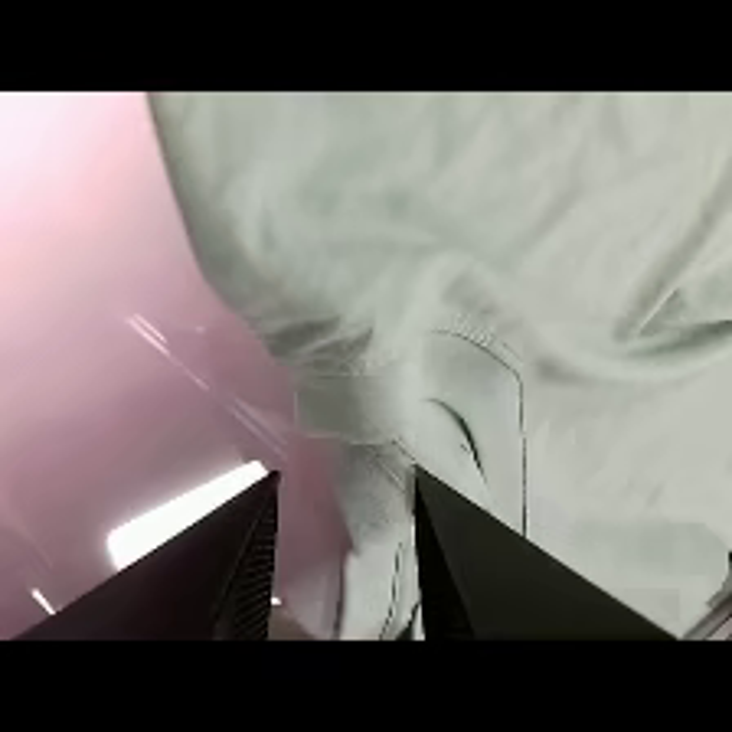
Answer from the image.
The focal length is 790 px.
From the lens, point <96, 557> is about 0.210 metres away.
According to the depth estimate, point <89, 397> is 0.189 metres from the camera.
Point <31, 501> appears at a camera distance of 0.191 metres.
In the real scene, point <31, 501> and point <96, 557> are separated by 0.028 metres, point to point.
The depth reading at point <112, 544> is 0.212 metres.
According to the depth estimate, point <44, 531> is 0.198 metres from the camera.
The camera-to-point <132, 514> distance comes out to 0.212 metres.
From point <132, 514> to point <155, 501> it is 0.007 metres.
